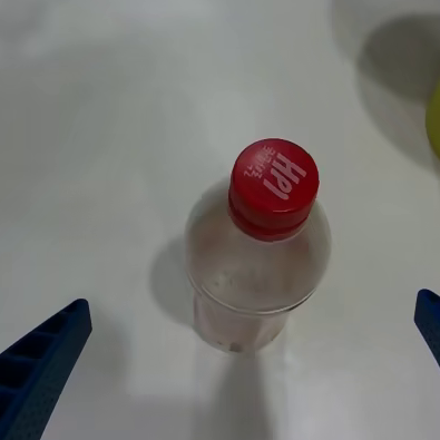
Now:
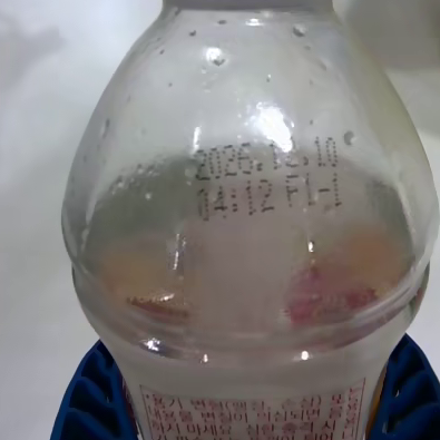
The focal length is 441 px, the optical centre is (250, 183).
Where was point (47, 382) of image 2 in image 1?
[28, 210]
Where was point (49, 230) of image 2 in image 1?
[70, 99]
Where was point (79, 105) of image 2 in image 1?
[130, 15]
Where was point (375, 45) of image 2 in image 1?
[383, 67]
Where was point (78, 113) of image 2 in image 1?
[127, 20]
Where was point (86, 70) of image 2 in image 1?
out of view
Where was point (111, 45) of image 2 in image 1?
out of view
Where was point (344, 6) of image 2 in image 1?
[371, 29]
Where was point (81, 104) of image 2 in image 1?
[133, 15]
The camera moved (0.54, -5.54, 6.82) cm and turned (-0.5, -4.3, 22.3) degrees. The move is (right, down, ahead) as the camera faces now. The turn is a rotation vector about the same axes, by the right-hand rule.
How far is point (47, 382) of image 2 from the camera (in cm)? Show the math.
Match in image 1: (28, 210)
Lens distortion: small
With the camera's turn undone = (28, 210) rotated by (0.5, 4.3, -22.3) degrees = (92, 279)
Shift in y = 279 - 382 = -103 px
Pixels from centre = 279 - 183 = 96 px
Depth = (focal length * move down - pixels from centre * move ahead) / shift = (441 * (-5.54) - 96 * 6.82) / (-103) = (-2443.14 - 654.72) / (-103) = -3097.86 / (-103) = 30.1 cm
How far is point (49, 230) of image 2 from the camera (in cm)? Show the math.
Match in image 1: (70, 99)
Lens distortion: small
With the camera's turn undone = (70, 99) rotated by (0.5, 4.3, -22.3) degrees = (88, 164)
Shift in y = 164 - 230 = -66 px
Pixels from centre = 164 - 183 = -19 px
Depth = (focal length * move down - pixels from centre * move ahead) / shift = (441 * (-5.54) - (-19) * 6.82) / (-66) = (-2443.14 - (-129.58)) / (-66) = -2313.56 / (-66) = 35.1 cm
